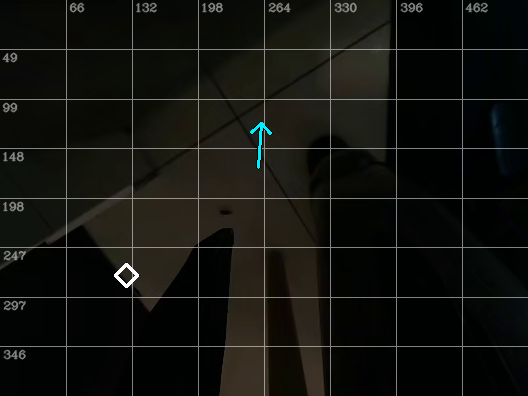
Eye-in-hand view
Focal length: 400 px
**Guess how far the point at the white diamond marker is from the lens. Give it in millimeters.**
Approx. 639 mm.

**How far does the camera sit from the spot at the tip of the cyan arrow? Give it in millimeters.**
Approx. 569 mm.

